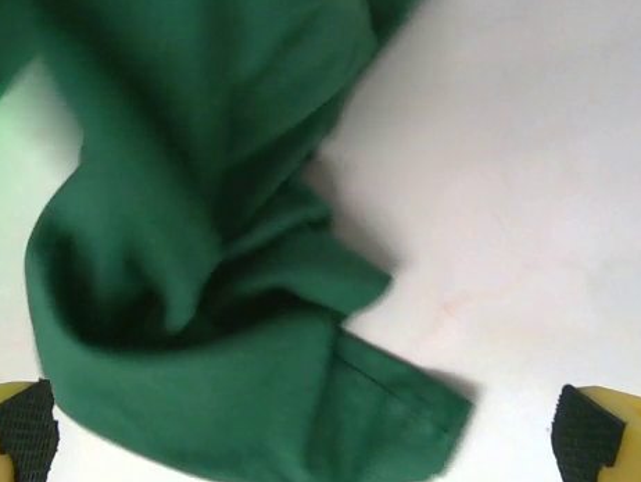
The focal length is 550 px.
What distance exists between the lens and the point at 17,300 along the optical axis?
0.370 meters

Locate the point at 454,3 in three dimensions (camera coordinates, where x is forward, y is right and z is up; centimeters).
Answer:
(23.9, 5.9, 10.5)

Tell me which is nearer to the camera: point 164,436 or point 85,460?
point 164,436

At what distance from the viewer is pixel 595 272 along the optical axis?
0.681ft

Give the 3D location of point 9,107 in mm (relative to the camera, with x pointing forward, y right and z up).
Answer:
(393, -234, 100)

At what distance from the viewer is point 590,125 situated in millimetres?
211

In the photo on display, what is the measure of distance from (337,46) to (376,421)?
154mm

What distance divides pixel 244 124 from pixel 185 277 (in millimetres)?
59

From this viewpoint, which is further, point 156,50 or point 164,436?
point 164,436

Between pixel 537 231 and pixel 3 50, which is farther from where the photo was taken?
pixel 537 231

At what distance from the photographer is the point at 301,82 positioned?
0.195m

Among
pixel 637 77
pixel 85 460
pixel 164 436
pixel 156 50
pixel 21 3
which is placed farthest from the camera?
pixel 85 460

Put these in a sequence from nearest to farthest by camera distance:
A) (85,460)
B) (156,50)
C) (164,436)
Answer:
(156,50) < (164,436) < (85,460)

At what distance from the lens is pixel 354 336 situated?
248 mm

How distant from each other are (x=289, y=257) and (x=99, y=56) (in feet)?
0.388

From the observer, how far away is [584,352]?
8.18 inches

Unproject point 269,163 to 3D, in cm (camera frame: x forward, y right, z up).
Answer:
(23.0, -2.2, 3.3)

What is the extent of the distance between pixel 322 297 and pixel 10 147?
0.947 ft

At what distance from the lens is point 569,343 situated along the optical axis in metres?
0.210

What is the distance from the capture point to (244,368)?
230 mm

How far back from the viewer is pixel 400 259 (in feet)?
0.797

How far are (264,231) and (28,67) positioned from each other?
0.387 feet

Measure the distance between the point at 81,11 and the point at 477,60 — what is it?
0.160m
